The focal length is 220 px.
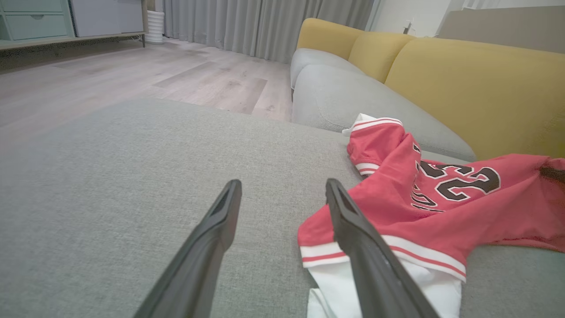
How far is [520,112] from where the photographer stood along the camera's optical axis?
605 millimetres

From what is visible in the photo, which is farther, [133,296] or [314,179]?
[314,179]

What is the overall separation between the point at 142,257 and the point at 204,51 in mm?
3311

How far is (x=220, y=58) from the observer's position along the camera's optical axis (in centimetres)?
270.2

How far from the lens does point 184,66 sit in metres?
2.027

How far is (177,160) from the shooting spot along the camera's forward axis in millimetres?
256

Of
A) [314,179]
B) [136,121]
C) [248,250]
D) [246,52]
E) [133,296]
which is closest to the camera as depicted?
[133,296]

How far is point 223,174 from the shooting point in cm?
24.8

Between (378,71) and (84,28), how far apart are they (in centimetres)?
230.8

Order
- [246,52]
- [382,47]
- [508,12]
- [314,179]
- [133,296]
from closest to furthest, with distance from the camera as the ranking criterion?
[133,296]
[314,179]
[508,12]
[382,47]
[246,52]

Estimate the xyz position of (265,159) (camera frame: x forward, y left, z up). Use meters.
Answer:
(0.290, 0.023, 0.013)

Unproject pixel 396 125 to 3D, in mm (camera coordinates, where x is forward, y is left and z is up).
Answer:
(280, -149, 57)

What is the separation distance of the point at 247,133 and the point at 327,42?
261.4 cm

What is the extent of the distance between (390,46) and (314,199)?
1765 mm

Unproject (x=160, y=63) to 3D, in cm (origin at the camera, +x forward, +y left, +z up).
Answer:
(197.6, 113.7, 98.7)

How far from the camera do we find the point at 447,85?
3.022 ft

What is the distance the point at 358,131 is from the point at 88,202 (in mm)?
319

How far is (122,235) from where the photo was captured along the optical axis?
170mm

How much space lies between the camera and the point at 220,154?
0.280 metres

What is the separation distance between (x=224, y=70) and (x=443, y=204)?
235.9 centimetres

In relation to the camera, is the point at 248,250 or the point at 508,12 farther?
the point at 508,12

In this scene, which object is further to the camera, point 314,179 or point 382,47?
point 382,47

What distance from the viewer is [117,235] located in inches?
6.67
